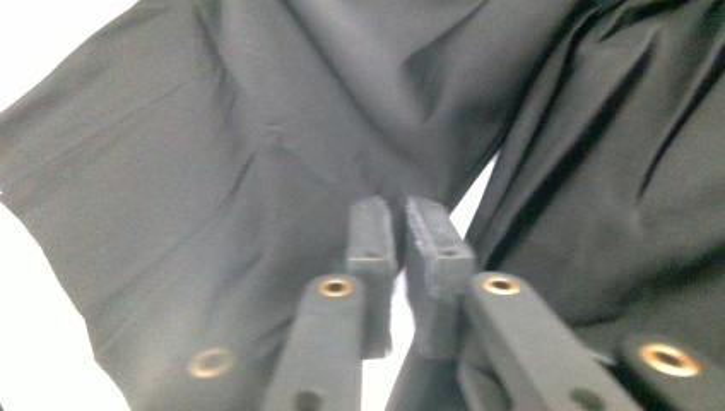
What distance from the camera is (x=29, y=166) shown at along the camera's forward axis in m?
0.153

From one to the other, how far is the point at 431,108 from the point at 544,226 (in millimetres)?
47

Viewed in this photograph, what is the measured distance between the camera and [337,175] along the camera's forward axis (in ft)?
0.386

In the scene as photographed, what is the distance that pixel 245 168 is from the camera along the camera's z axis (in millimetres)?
124

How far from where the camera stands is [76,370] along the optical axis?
0.104 meters

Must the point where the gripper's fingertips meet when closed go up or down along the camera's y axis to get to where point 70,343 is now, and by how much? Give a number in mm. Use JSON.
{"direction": "down", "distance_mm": 35}

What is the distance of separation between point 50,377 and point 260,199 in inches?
3.41

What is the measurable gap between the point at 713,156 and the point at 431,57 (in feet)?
0.265

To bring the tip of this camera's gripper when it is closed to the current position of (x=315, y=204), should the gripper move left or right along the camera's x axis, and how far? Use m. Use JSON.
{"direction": "left", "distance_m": 0.023}

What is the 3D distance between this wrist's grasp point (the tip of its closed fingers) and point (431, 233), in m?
0.031

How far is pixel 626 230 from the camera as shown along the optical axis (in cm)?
9.2

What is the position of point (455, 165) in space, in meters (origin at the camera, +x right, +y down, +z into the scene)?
(0.027, -0.011, 0.106)

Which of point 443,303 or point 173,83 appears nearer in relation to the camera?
point 443,303

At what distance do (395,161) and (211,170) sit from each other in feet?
0.209

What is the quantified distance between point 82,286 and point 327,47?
116 millimetres

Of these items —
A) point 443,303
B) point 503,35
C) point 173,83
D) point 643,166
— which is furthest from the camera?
point 173,83

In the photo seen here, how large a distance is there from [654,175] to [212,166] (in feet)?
0.432

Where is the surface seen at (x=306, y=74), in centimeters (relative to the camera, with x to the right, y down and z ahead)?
(-2.1, -4.9, 13.9)

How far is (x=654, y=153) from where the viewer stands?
96 millimetres

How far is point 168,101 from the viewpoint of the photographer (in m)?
0.153

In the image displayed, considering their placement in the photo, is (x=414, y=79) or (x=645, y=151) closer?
(x=645, y=151)

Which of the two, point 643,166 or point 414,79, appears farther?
point 414,79

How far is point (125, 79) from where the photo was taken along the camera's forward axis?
0.535ft

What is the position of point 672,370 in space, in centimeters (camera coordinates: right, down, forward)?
(4.2, 2.2, 5.0)

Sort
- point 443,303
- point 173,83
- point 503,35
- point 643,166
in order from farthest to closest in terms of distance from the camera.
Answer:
point 173,83 > point 503,35 > point 643,166 > point 443,303

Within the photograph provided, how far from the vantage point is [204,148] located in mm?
134

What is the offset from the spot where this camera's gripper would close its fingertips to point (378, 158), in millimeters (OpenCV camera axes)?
(-4, -21, 3)
